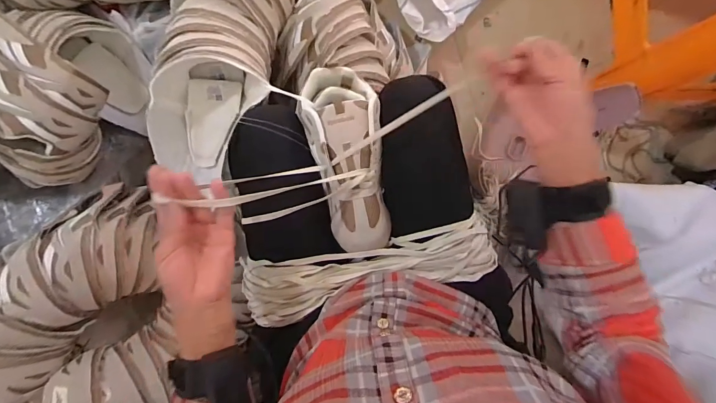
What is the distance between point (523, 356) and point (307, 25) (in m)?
0.535

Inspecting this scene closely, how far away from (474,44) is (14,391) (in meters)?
1.082

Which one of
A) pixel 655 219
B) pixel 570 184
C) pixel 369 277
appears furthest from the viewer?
pixel 655 219

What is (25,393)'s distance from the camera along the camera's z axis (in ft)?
1.775

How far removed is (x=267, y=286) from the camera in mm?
477

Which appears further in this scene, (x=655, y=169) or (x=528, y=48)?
(x=655, y=169)

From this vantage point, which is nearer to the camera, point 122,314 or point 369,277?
point 369,277

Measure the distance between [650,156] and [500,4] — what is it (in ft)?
1.811

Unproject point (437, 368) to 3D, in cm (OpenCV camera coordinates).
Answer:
(6.0, 12.6, 27.6)

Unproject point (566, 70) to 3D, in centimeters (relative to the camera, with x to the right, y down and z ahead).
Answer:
(19.5, -12.2, 34.1)

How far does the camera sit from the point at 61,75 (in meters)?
0.567

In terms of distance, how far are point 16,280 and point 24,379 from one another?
0.147 m

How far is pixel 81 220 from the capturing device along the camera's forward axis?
591mm

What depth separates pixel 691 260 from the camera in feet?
2.474

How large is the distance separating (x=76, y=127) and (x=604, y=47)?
1118 mm

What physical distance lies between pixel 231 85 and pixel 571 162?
0.487 meters

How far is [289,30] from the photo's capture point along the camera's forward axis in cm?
60.6

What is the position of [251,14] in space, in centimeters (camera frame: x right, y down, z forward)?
(-15.7, -27.6, 54.6)

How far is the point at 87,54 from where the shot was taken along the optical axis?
753 mm

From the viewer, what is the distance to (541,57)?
1.162 ft

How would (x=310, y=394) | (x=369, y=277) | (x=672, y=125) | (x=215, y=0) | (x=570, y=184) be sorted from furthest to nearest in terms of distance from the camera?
1. (x=672, y=125)
2. (x=215, y=0)
3. (x=369, y=277)
4. (x=570, y=184)
5. (x=310, y=394)

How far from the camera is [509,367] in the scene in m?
0.270

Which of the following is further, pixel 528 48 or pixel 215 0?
pixel 215 0
